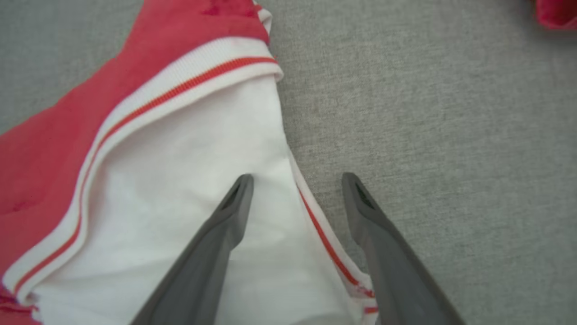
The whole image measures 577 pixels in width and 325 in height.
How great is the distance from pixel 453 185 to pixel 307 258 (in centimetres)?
7.6

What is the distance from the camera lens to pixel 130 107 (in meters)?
0.081

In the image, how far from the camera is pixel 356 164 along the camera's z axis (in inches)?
4.20

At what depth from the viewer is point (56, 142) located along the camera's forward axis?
0.386 feet

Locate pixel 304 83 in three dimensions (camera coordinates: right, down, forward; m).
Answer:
(0.008, -0.039, 0.112)

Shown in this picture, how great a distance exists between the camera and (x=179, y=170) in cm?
10.1

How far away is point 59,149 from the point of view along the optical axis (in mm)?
117

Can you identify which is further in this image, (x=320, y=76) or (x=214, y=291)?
(x=320, y=76)

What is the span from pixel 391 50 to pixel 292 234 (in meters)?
0.102

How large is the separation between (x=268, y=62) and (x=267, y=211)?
0.212ft

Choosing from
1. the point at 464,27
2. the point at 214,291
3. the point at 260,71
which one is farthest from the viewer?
the point at 464,27

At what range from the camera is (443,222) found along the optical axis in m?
0.102

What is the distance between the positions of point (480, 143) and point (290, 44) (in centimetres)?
10.4

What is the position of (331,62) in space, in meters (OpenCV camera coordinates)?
(0.022, -0.049, 0.112)

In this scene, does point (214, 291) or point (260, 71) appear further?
point (260, 71)

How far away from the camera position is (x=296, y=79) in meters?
0.113

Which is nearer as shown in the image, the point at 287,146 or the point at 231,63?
the point at 231,63

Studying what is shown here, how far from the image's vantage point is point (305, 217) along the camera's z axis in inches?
4.00

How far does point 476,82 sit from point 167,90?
13.9cm

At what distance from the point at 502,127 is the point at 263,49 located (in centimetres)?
11.7

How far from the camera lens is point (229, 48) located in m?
0.084

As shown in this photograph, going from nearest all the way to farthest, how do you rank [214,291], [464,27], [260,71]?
[214,291]
[260,71]
[464,27]

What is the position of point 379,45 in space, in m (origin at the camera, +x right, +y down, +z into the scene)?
(0.046, -0.058, 0.111)
